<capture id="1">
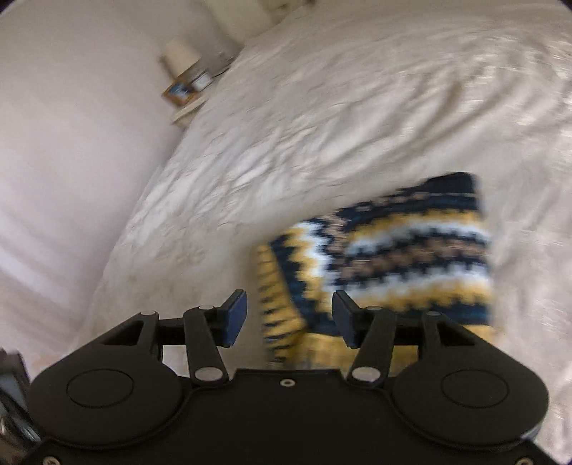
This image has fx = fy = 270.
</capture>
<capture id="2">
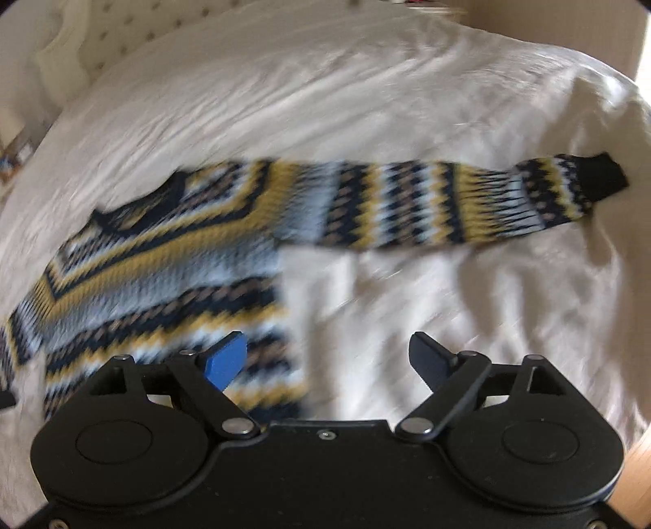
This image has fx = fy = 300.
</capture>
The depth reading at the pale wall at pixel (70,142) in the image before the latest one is 0.899 metres.
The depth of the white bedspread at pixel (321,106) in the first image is 0.455 metres.
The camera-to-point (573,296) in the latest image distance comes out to 0.203 metres.
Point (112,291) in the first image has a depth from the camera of 0.481 metres.
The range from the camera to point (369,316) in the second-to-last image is 0.093 metres.
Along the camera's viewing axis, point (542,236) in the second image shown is 0.239 metres out.
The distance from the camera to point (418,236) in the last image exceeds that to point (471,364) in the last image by 0.189 metres.
